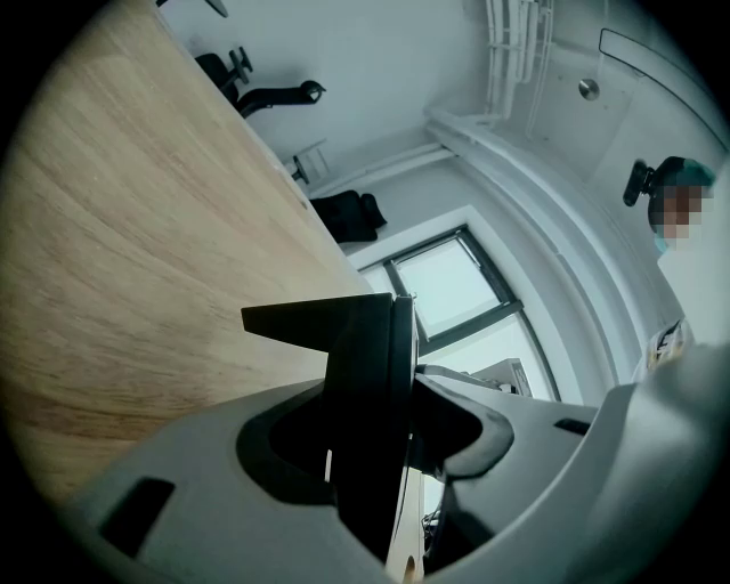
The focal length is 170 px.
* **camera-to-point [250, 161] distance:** 0.19 m
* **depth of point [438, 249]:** 1.61 m
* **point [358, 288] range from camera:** 0.57 m
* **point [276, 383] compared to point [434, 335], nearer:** Point [276, 383]
